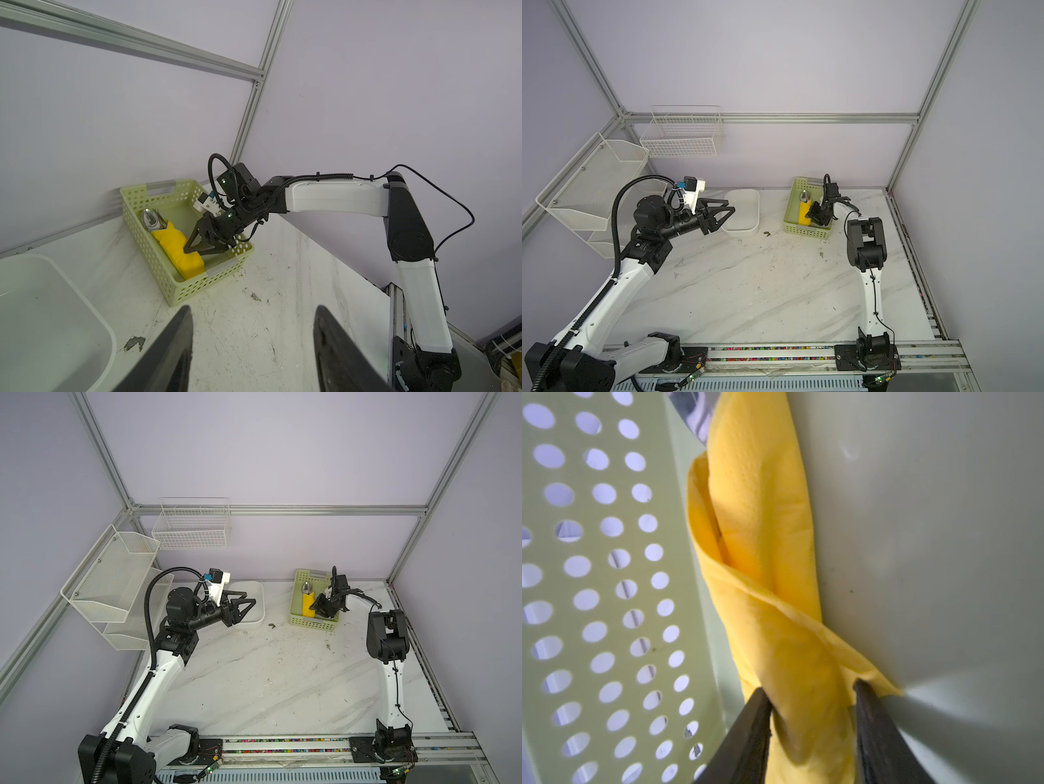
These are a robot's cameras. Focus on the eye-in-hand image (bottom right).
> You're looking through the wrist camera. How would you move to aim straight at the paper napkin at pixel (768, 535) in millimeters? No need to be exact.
Correction is 13 mm to the left and 57 mm up.
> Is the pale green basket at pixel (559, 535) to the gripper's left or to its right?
Left, I think.
